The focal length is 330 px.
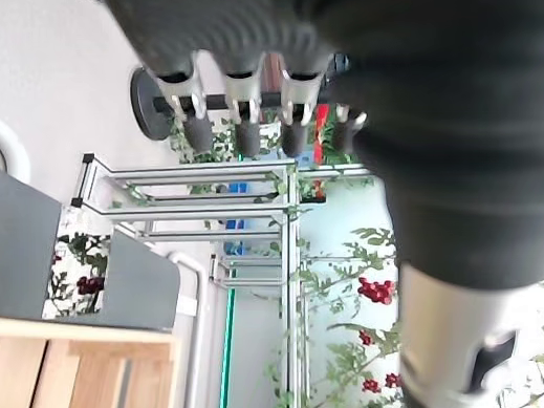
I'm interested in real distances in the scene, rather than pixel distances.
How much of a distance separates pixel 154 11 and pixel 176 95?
68mm

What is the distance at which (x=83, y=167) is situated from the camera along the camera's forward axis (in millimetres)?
1157

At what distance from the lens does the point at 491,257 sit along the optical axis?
65 mm

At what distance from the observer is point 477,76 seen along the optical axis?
54 millimetres

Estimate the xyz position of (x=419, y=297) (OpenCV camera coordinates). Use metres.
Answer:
(0.038, 0.024, 0.080)

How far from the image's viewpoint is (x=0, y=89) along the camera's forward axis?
2.892 ft

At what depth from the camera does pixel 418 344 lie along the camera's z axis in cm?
8.6

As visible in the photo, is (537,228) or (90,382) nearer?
(537,228)

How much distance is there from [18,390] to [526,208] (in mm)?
428

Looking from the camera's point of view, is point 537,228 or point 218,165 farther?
point 218,165

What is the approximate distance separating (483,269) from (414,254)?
0.01m

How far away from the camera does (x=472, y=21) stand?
5.2 centimetres

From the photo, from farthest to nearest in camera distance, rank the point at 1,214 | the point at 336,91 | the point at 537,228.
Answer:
the point at 1,214, the point at 336,91, the point at 537,228

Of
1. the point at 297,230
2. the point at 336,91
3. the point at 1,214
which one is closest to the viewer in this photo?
the point at 336,91

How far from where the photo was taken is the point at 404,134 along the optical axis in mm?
66

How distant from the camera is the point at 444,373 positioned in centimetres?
8.3

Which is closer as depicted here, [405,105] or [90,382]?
[405,105]

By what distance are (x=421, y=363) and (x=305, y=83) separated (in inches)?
4.70

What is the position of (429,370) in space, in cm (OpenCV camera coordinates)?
(4.4, 4.7, 8.6)

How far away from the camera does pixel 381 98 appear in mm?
67

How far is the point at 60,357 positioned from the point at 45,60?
1019 millimetres

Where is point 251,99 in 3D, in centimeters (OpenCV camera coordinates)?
(-1.0, -5.2, 17.3)

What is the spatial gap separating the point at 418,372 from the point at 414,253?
1.60 inches
